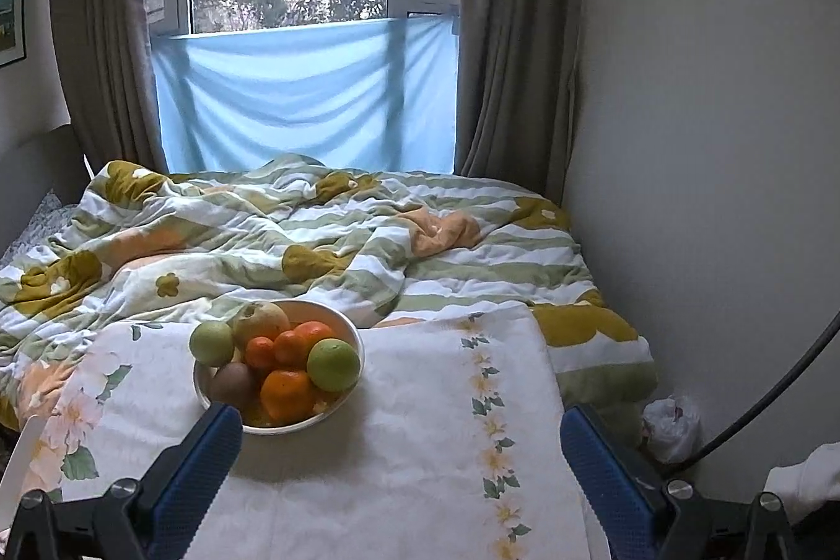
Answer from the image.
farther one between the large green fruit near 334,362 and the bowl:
bowl
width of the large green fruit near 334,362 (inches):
2.0
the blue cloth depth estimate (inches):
55.1
